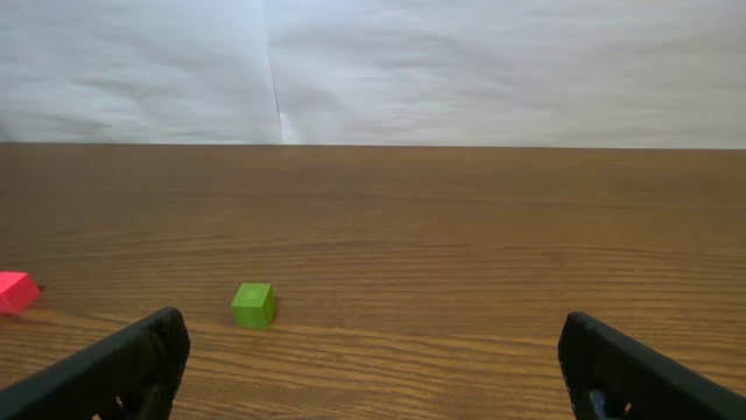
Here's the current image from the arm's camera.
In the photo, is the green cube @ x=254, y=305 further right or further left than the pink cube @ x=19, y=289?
right
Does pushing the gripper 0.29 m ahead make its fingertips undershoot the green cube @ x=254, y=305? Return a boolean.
false
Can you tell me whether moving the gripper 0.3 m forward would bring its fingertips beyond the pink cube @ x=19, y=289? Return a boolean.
true
